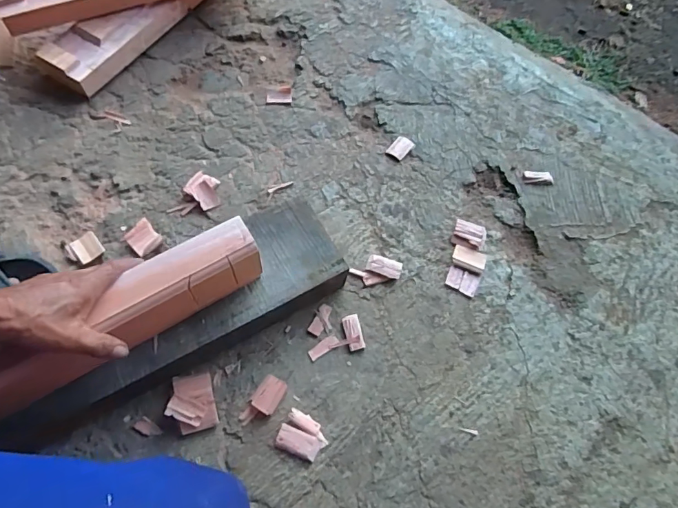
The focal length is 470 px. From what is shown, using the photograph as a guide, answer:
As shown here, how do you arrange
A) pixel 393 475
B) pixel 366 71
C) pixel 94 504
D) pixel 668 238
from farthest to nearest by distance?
pixel 366 71
pixel 668 238
pixel 393 475
pixel 94 504

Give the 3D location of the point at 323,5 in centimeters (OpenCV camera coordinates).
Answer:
(-3.4, -54.4, 102.4)

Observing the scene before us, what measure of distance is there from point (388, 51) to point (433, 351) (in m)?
0.630

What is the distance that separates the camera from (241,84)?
944 millimetres

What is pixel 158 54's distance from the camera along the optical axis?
93.4 centimetres

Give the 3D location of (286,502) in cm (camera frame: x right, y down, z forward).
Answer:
(-6.6, 31.7, 59.5)

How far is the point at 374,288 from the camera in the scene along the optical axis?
73.8cm

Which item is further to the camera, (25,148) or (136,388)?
(25,148)

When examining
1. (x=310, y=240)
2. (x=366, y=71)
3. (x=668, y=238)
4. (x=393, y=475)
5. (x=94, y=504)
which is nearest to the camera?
(x=94, y=504)

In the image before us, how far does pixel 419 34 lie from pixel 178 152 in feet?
1.853

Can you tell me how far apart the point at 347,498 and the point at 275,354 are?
0.212m

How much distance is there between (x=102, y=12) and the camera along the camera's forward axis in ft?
2.886

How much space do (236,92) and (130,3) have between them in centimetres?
25.3

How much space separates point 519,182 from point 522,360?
1.071 feet

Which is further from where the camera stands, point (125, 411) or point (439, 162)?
point (439, 162)

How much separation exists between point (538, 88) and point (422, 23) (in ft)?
0.937

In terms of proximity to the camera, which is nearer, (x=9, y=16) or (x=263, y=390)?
(x=263, y=390)

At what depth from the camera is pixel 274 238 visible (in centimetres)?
69.6

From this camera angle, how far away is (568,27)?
1193 mm

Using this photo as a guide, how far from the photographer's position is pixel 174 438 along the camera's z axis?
622 millimetres

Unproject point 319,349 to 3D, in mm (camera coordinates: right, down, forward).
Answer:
(-29, 140, 685)

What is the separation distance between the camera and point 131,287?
0.526 m

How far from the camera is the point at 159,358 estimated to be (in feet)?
1.972
